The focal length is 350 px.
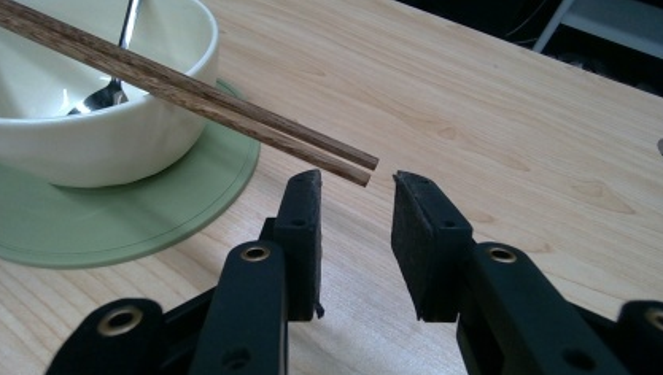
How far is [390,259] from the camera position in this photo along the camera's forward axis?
0.576ft

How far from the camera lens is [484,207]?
0.205 metres

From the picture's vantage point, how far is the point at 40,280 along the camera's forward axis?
5.83 inches

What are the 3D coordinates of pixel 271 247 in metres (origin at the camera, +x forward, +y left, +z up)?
(0.072, 0.013, -0.012)

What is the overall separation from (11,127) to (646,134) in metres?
0.392

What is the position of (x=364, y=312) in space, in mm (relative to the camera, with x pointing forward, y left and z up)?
(157, -15, -57)

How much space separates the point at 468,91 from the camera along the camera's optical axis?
281 millimetres

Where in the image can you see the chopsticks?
(191, 94)

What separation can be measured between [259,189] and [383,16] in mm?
252

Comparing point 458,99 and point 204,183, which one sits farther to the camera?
point 458,99

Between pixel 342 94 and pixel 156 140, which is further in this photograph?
pixel 342 94

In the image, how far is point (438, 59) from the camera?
12.14 inches

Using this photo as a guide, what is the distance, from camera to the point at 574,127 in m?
0.268

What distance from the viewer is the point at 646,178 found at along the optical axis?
24.0 centimetres

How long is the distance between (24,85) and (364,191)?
7.50 inches

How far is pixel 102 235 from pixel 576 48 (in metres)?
1.945

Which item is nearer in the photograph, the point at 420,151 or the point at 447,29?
the point at 420,151

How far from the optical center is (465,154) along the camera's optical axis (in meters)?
0.233
